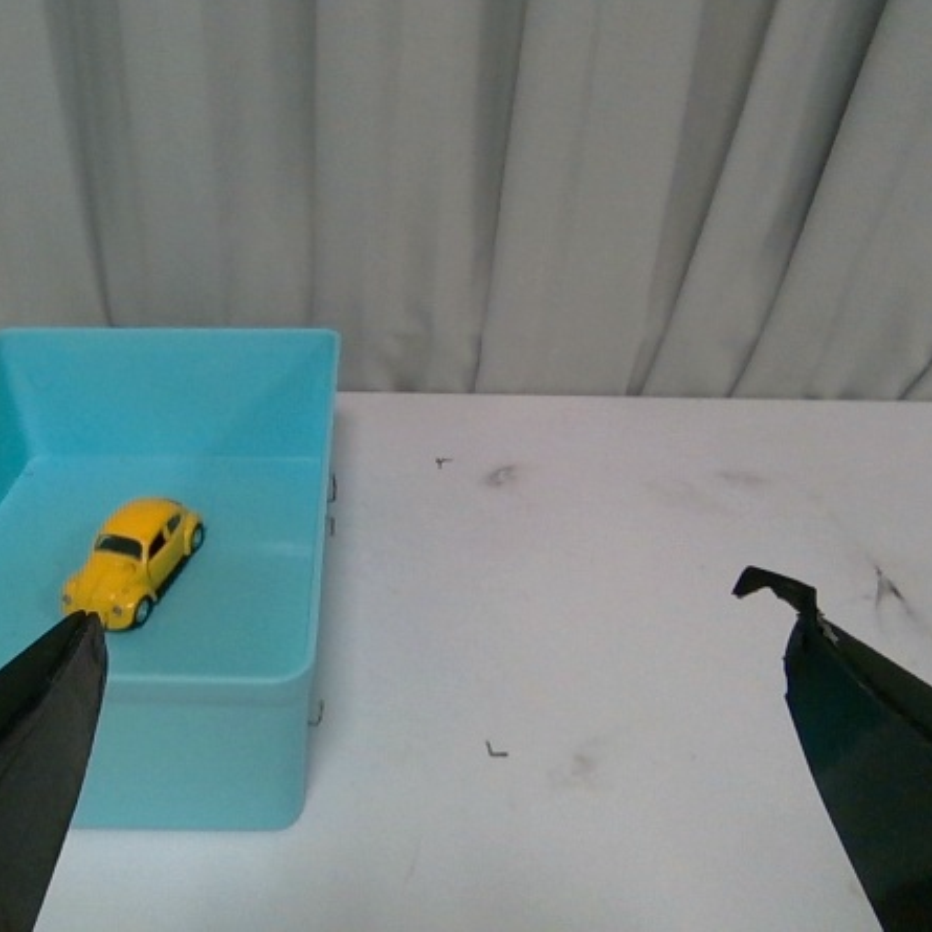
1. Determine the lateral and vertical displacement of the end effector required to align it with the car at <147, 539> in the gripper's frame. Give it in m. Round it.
left: 0.12 and down: 0.20
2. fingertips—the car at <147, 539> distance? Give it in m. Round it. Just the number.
0.37
